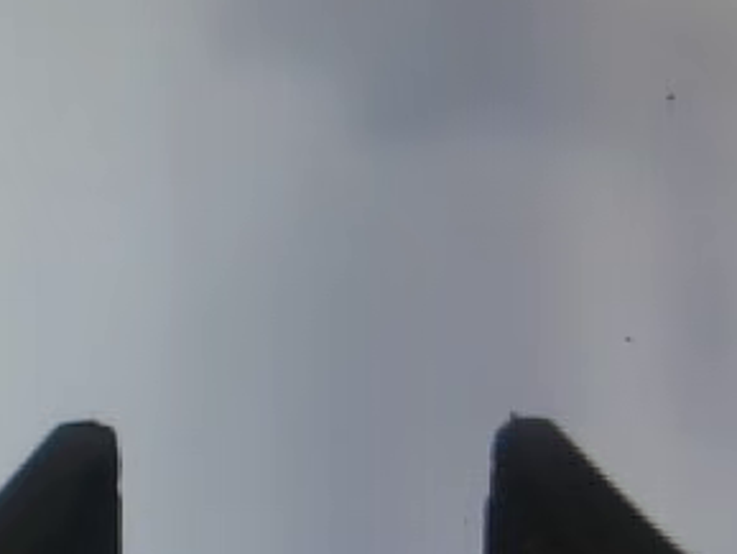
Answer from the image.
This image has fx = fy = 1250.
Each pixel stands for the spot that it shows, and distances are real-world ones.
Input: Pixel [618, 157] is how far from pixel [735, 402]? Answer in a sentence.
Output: I get 69 mm.
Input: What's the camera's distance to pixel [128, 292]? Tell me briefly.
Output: Somewhere near 292 mm.
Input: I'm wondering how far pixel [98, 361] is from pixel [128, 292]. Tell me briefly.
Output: Roughly 17 mm in a straight line.
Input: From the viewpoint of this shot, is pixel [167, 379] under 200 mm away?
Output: Nope
